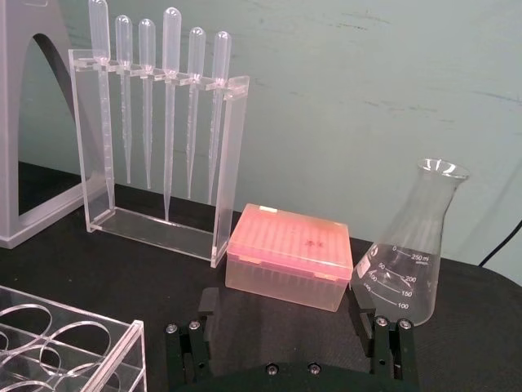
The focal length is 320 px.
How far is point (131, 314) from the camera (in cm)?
27.4
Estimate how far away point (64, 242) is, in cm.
34.1
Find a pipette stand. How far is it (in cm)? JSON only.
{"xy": [28, 20], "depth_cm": 28.2}
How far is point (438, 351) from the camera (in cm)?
29.3
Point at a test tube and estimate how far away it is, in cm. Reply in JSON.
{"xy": [148, 28], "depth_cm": 27.1}
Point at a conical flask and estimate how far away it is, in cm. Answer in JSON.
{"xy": [397, 269], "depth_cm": 28.6}
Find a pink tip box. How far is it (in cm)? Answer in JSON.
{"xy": [287, 256], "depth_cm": 29.4}
